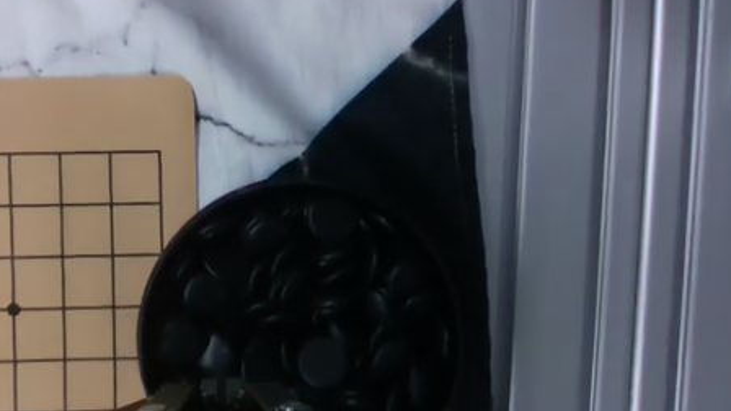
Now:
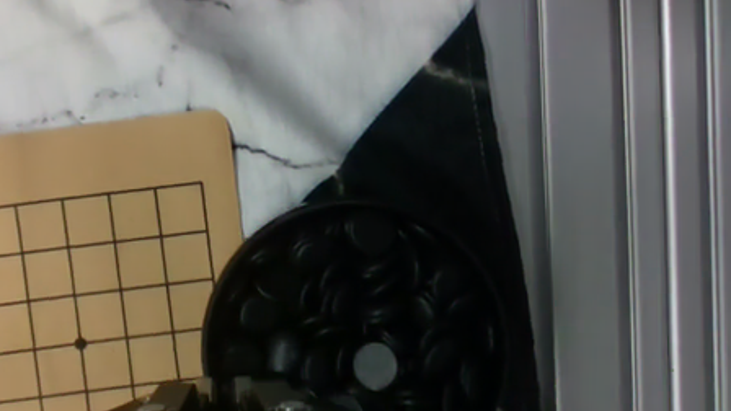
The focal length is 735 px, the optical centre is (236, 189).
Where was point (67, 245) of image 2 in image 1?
[10, 203]
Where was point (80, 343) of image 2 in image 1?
[13, 309]
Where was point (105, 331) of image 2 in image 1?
[41, 299]
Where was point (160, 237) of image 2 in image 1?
[110, 204]
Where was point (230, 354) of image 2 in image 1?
[169, 333]
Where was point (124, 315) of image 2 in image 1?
[64, 284]
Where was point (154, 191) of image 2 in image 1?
[108, 156]
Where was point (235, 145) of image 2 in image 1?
[199, 116]
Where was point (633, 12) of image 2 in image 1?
[625, 19]
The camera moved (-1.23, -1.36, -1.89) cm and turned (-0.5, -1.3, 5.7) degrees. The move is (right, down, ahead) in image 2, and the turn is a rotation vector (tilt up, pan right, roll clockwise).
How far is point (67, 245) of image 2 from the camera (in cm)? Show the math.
Same point in image 1: (10, 203)
Lens distortion: small
With the camera's turn undone = (10, 203) rotated by (0.5, 1.3, -5.7) degrees = (30, 218)
Disparity in x = 30 - 67 = -37 px
Pixels from centre = 30 - 236 = -206 px
Depth = (focal length × move right - pixels from centre × move ahead) / disparity = (735 × (-1.23) - (-206) × (-1.89)) / (-37) = (-904.05 - 389.34) / (-37) = -1293.39 / (-37) = 35.0 cm
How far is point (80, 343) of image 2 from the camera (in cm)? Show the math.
Same point in image 1: (13, 309)
Lens distortion: small
With the camera's turn undone = (13, 309) rotated by (0.5, 1.3, -5.7) degrees = (44, 322)
Disparity in x = 44 - 80 = -36 px
Pixels from centre = 44 - 236 = -192 px
Depth = (focal length × move right - pixels from centre × move ahead) / disparity = (735 × (-1.23) - (-192) × (-1.89)) / (-36) = (-904.05 - 362.88) / (-36) = -1266.93 / (-36) = 35.2 cm
